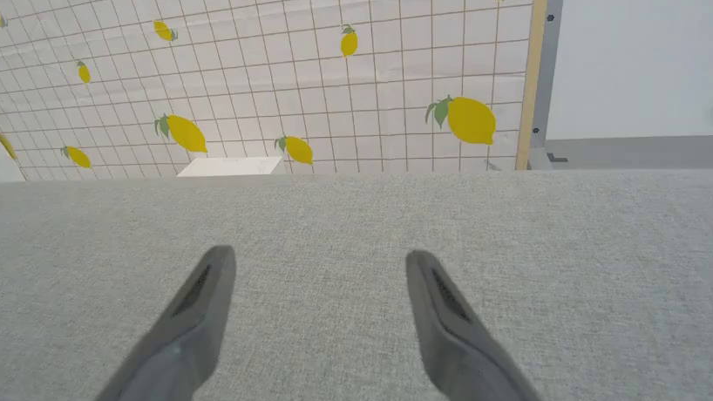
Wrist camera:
The distance from the camera to the spot at 344,167 is 88.5 cm.
From the viewpoint, the spot at 188,241 is farther than the spot at 103,298 by approximately 4.5 cm.
The depth of the spot at 110,193 is 35.1 cm.
In the real scene, the spot at 188,241 and the spot at 110,193 are separated by 13.9 cm, point to point.
Seen from the camera, the spot at 16,156 lies further off than the spot at 381,246 by about 81.6 cm.
Along the camera's viewing axis, the spot at 317,67 is 79.1 cm out.
The distance of the spot at 103,298 from the spot at 317,67 is about 64.6 cm.
The vector from the spot at 344,167 to the spot at 381,246 has a length of 64.9 cm.
